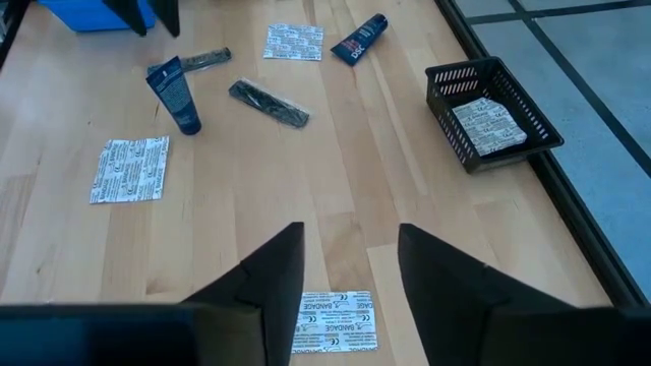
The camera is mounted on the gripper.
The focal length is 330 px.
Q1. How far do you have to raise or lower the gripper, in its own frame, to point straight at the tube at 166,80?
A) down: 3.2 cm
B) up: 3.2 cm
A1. B

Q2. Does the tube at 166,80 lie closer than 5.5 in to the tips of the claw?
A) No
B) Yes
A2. A

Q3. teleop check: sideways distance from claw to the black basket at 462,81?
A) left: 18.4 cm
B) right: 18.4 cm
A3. B

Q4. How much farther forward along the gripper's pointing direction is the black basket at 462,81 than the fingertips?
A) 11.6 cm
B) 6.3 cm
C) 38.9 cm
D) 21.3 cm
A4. C

